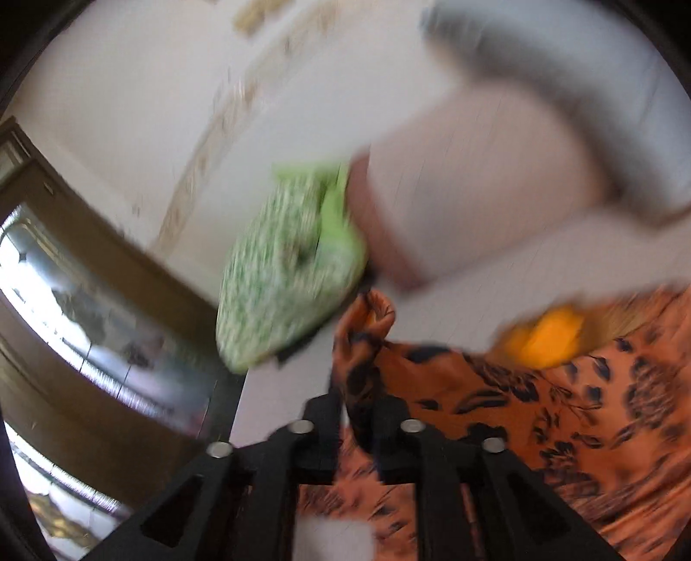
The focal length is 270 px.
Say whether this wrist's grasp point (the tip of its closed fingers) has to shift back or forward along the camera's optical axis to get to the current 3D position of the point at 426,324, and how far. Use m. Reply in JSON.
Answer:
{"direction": "forward", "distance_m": 0.298}

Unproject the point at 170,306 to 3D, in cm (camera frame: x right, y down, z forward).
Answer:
(-78.7, 1.4, 98.9)

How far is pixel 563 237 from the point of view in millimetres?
309

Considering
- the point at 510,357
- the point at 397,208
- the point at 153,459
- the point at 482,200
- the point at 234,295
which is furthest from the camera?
the point at 153,459

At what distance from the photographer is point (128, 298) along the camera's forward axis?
854 millimetres

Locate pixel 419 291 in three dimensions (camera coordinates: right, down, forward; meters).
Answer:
(0.132, -0.022, 0.491)

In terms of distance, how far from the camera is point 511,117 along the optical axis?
0.291m

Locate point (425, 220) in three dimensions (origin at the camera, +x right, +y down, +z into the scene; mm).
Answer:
(130, -140, 428)

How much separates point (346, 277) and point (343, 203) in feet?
0.616

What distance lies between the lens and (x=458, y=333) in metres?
0.369

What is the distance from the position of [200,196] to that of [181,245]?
309 mm

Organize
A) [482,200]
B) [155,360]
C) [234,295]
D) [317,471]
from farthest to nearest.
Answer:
[155,360], [234,295], [482,200], [317,471]

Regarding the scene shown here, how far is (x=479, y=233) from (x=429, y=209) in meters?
0.093

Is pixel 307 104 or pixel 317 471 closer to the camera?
pixel 317 471

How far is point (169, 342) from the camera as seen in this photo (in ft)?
3.077

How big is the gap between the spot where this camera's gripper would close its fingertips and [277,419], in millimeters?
481

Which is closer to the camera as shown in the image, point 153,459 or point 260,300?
point 260,300

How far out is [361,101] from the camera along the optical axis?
524mm

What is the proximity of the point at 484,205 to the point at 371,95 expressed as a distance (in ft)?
1.341

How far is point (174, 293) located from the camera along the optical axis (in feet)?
3.327

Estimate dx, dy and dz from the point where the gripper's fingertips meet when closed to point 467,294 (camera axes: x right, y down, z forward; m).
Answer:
(0.189, -0.051, 0.273)

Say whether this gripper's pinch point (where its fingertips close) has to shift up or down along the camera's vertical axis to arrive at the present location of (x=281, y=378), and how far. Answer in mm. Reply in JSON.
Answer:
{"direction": "down", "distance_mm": 144}

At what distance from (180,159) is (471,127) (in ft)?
2.933

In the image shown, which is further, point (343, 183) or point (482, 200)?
point (343, 183)

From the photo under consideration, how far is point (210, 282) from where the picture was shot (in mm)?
1120

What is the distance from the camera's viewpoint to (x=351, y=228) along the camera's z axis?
1.667 feet

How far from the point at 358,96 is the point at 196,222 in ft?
2.466
